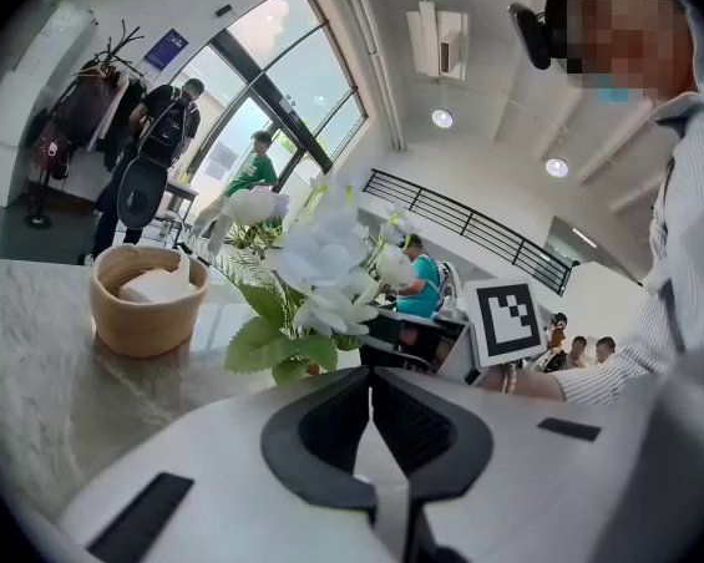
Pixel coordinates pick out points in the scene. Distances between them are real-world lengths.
| Euclidean distance point (502, 247) to point (432, 229) | 2.0 meters |
| depth reading for point (400, 173) | 5.2 meters |
| point (384, 140) z distance from camera | 5.0 meters |
| measured distance point (414, 158) to point (384, 140) | 1.1 meters |
| camera proximity point (502, 247) vs point (414, 158) | Point (502, 247) |
| point (400, 173) → point (293, 108) length | 3.7 meters |
| closer one (point (432, 229), point (293, 108)) | Point (293, 108) |
